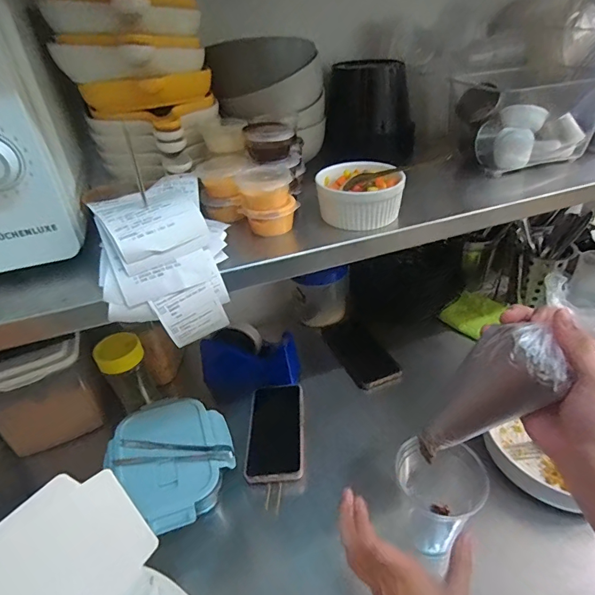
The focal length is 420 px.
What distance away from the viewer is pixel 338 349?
2.755ft

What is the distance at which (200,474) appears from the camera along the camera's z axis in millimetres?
523

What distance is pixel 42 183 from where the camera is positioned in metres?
0.38

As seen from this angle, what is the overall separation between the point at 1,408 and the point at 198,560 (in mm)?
337

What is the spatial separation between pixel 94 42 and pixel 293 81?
0.796ft

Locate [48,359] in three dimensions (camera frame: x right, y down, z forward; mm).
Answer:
(-347, 86, 593)

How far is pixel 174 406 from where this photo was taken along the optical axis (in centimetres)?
61.3

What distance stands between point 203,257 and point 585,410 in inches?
12.98

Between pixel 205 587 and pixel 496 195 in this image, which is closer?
pixel 205 587

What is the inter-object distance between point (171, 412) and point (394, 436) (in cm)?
35.2

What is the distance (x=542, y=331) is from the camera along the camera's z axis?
0.978 feet

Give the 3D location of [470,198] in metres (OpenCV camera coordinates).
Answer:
(0.252, -0.144, 0.600)

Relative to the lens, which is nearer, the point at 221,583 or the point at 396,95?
the point at 221,583

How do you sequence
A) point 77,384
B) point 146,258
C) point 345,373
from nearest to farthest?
point 146,258
point 77,384
point 345,373

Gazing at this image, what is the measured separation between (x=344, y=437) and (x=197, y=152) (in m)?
0.46

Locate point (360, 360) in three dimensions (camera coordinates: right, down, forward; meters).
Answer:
(0.127, 0.127, 0.842)

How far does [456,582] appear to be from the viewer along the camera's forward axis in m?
0.35

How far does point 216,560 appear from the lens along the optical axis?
521 mm

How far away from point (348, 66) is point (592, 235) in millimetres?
671

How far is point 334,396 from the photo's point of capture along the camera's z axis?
69.0 cm

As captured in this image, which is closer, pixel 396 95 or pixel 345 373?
pixel 396 95

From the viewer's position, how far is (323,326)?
827 mm

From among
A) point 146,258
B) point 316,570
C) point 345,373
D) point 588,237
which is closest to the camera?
point 146,258
